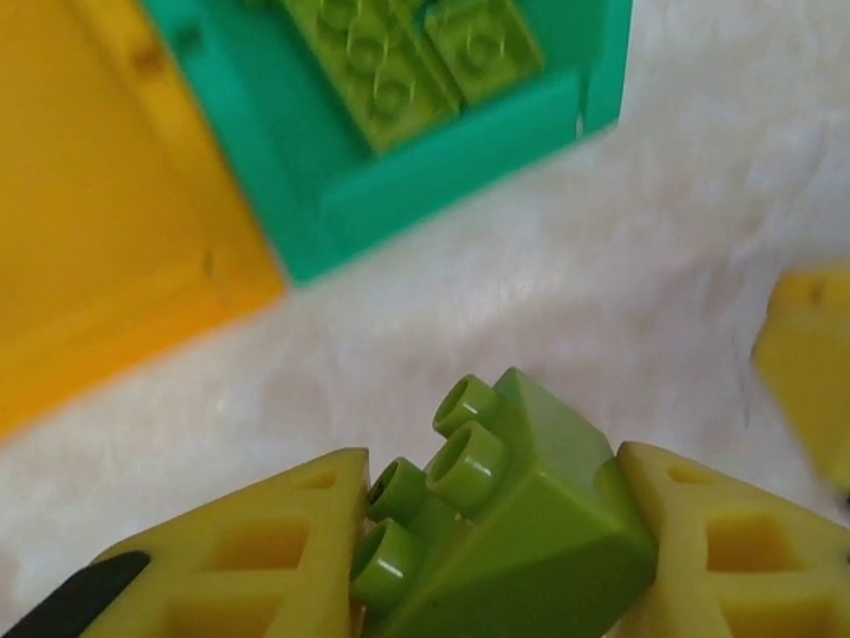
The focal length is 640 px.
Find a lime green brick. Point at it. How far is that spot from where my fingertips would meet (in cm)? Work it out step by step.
Where the fingertips would meet: at (494, 487), depth ≈ 9.4 cm
Lime green brick: at (523, 507), depth ≈ 6.3 cm
Ahead = object depth - fingertip depth = 6.3 - 9.4 = -3.1 cm
Right of the fingertips ≈ 0.3 cm
Down from the fingertips ≈ -0.9 cm
Distance = sqrt(ahead^2 + right^2 + down^2) = sqrt((-3.1)^2 + 0.3^2 + (-0.9)^2) = 3.2 cm
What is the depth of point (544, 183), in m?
0.241
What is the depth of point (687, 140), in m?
0.261
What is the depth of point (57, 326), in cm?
15.2
